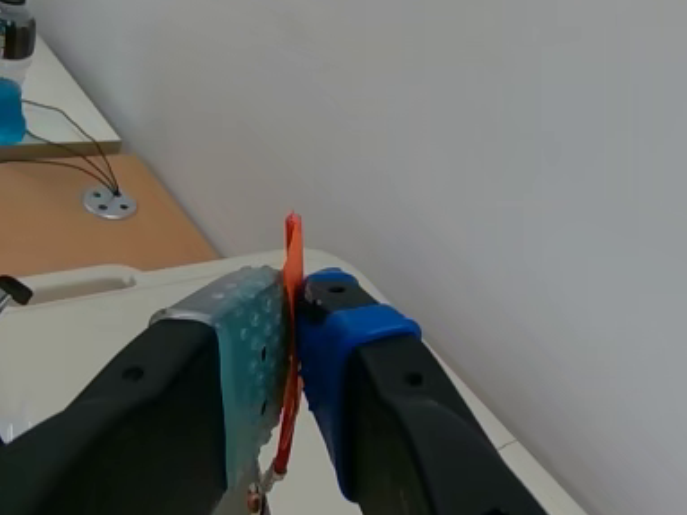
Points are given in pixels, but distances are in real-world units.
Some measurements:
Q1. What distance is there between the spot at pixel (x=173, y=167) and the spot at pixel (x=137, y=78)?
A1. Somewhere around 160 millimeters.

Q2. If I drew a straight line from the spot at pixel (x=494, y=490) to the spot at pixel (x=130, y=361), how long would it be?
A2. About 49 millimeters apart.

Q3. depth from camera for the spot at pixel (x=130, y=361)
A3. Approximately 91 millimeters.

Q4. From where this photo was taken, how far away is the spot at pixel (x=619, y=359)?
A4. That's 597 millimeters.

